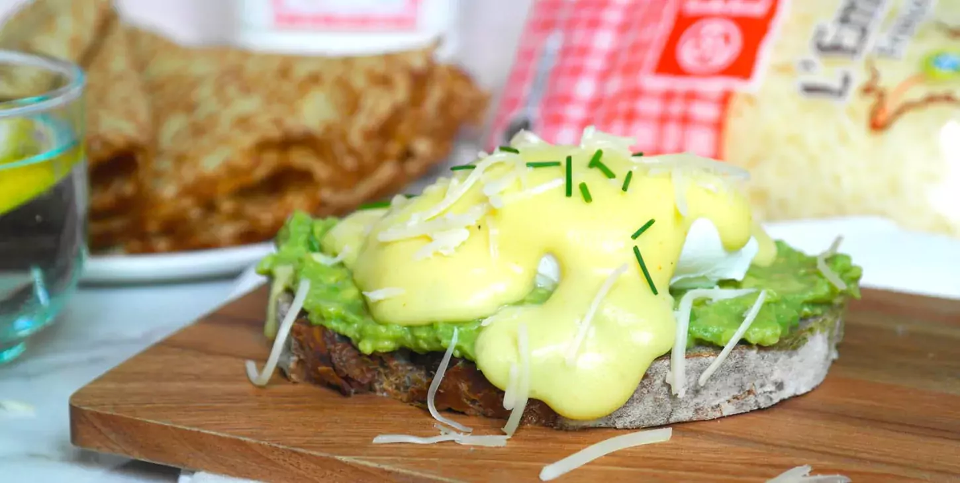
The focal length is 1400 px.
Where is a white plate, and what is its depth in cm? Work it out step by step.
Location: (173, 265)
Opposite edges: (85, 272), (273, 248)
Span in the image = √((273 - 85)² + (272 - 248)²) = 190 px
True span ≈ 6.0 cm
Distance from the camera = focal length × true span / span in the image = 1400 × 6.0 / 190 = 44.2 cm
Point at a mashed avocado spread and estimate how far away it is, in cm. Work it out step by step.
Location: (704, 327)
Opposite edges: (257, 270), (857, 294)
Span in the image = √((857 - 257)² + (294 - 270)²) = 600 px
True span ≈ 14.4 cm
Distance from the camera = focal length × true span / span in the image = 1400 × 14.4 / 600 = 33.6 cm
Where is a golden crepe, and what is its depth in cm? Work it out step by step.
Location: (284, 135)
Opposite edges: (143, 167), (483, 98)
Span in the image = √((483 - 143)² + (167 - 98)²) = 347 px
True span ≈ 12.6 cm
Distance from the camera = focal length × true span / span in the image = 1400 × 12.6 / 347 = 50.8 cm
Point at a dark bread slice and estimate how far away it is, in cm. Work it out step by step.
Location: (642, 406)
Opposite edges: (281, 368), (823, 379)
Span in the image = √((823 - 281)² + (379 - 368)²) = 542 px
True span ≈ 12.6 cm
Distance from the camera = focal length × true span / span in the image = 1400 × 12.6 / 542 = 32.5 cm
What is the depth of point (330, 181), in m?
0.513
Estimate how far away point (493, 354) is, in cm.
30.8
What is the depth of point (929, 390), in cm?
34.3
